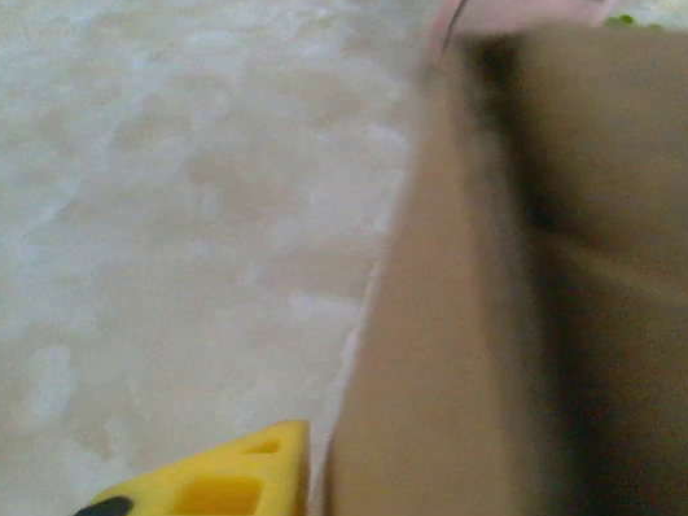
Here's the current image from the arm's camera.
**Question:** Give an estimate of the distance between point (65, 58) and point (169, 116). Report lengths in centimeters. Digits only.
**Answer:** 5.5

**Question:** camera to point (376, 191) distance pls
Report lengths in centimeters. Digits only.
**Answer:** 20.7

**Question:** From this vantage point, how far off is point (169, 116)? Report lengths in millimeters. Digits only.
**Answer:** 209

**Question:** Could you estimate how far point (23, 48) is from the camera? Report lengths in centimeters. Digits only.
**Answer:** 21.3

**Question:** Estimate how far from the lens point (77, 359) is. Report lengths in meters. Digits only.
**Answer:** 0.160

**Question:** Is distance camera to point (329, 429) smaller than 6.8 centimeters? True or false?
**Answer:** false

